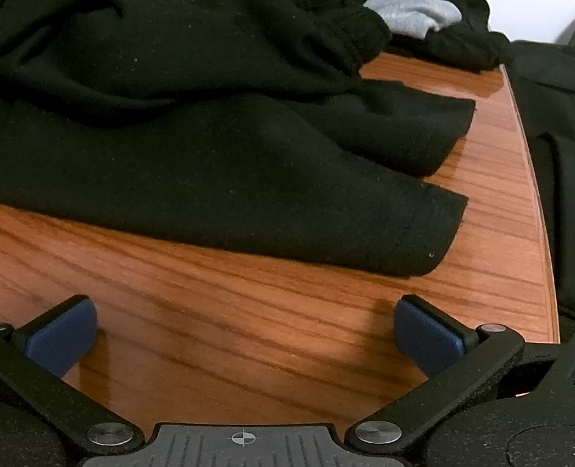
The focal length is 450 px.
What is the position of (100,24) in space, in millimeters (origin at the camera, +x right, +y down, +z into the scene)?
(-77, -86, 160)

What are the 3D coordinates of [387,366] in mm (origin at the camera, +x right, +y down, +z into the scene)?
(30, 39, 126)

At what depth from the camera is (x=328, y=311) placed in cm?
14.0

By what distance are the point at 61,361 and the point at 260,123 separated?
0.104 meters

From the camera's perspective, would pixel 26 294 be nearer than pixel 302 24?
Yes

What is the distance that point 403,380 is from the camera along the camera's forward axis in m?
0.122

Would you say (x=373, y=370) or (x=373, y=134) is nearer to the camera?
(x=373, y=370)

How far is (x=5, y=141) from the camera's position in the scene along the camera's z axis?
168 millimetres

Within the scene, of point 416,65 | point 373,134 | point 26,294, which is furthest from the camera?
point 416,65

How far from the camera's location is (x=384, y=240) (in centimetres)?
14.2

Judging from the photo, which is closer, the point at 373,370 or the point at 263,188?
the point at 373,370

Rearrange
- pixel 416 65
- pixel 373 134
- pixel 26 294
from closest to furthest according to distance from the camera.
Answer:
pixel 26 294 → pixel 373 134 → pixel 416 65

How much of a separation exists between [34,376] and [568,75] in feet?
1.823

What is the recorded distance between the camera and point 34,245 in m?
0.153

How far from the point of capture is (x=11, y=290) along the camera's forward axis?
138 millimetres

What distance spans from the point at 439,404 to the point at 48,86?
0.585 ft

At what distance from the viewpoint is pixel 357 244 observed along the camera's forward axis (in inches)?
5.61

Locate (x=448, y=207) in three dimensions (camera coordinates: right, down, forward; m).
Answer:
(0.056, -0.008, 0.151)

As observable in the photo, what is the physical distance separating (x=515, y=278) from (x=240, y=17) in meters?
0.142

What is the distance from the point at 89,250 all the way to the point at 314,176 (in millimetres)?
85

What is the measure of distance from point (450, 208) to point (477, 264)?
22 millimetres

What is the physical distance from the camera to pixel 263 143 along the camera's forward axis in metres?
0.154

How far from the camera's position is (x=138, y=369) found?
0.123 metres
